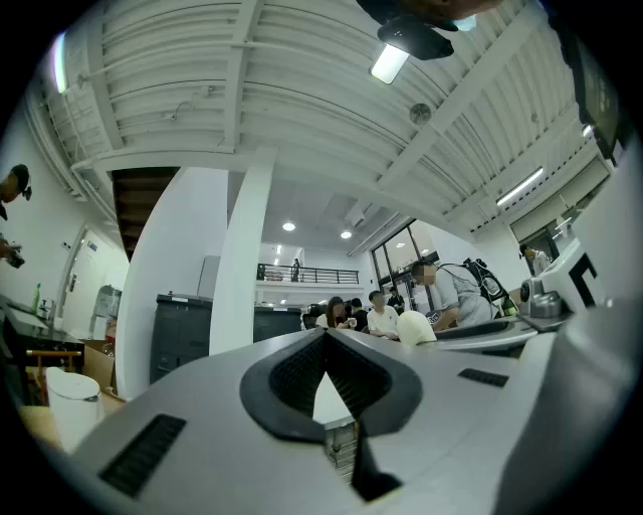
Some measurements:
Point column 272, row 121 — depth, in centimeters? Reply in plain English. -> Point column 272, row 121 is at a depth of 107.3 centimeters.
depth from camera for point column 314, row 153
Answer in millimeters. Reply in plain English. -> In this image, the depth of point column 314, row 153 is roughly 1459 millimeters.
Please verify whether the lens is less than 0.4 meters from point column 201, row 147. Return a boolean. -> False
